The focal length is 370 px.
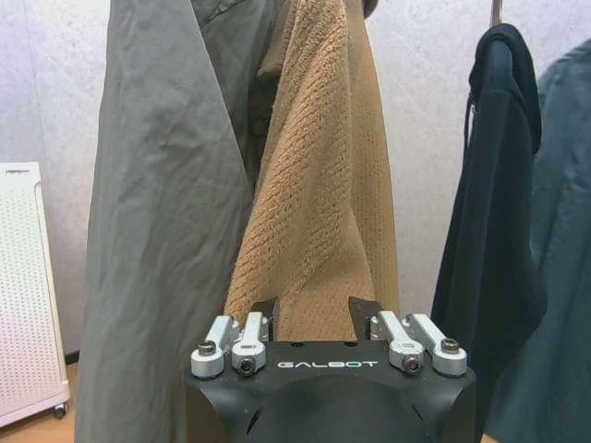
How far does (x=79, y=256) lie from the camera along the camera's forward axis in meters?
1.838

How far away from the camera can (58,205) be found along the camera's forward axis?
1758 mm

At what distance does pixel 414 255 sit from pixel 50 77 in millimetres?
1993

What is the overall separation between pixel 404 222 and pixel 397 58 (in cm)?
88.7

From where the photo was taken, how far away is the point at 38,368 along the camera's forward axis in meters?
1.494

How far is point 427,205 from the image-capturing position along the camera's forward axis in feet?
6.370

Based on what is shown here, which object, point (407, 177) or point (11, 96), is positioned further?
point (407, 177)

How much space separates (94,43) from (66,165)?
0.613 metres

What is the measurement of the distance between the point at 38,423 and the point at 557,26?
8.837ft

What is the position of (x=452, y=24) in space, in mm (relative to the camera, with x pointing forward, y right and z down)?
(1714, 737, -961)

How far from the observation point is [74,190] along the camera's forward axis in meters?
1.795

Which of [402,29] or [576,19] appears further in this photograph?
[402,29]

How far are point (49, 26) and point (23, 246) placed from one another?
102.3cm

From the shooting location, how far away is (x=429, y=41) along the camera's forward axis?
5.884ft

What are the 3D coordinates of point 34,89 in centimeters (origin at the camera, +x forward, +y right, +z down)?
(162.8, -119.1, -62.2)

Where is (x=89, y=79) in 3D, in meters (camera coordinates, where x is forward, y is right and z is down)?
(1.768, -1.024, -0.721)

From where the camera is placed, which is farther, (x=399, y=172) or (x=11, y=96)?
(x=399, y=172)

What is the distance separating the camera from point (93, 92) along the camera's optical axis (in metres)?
1.789

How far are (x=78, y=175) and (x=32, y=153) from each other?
0.672ft

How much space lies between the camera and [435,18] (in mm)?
1759

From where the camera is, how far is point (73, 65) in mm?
1715
